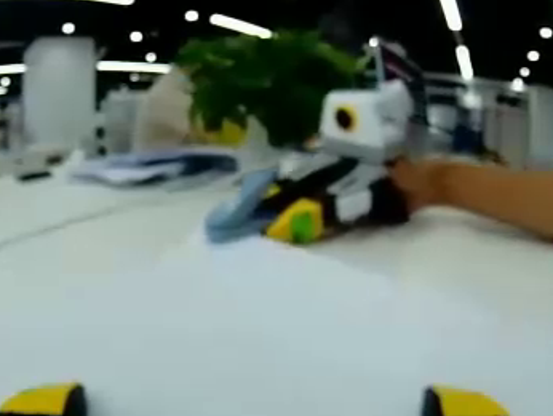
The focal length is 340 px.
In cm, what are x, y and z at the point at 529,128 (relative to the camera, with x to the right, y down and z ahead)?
(436.2, -145.6, 461.8)

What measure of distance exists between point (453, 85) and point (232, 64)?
19.587ft

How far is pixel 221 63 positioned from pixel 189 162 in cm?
18.9

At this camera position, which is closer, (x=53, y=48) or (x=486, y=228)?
(x=486, y=228)

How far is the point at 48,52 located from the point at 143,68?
65.06 inches

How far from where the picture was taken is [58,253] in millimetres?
246

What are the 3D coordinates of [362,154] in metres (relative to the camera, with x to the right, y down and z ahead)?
(0.082, -0.052, 0.323)

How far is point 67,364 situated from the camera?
122 millimetres

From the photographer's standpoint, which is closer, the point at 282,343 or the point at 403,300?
the point at 282,343

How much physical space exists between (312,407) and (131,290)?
0.135 meters

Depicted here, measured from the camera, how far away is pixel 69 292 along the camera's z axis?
0.609ft

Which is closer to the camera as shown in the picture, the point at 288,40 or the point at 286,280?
the point at 286,280

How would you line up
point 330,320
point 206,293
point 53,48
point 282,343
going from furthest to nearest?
point 53,48, point 206,293, point 330,320, point 282,343

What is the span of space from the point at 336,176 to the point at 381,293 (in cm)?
16.2

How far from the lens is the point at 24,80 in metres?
3.869

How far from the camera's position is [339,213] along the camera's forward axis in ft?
0.929

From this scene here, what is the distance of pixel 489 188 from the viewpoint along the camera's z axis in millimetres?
313

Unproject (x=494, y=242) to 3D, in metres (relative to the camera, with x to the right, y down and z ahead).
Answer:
(0.224, 0.031, 0.300)

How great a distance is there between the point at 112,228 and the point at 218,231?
134 mm

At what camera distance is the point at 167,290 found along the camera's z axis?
19.8cm

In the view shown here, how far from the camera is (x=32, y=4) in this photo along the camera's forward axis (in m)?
3.148

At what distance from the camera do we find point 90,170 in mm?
599

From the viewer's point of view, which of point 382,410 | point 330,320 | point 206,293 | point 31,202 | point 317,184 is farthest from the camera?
point 31,202
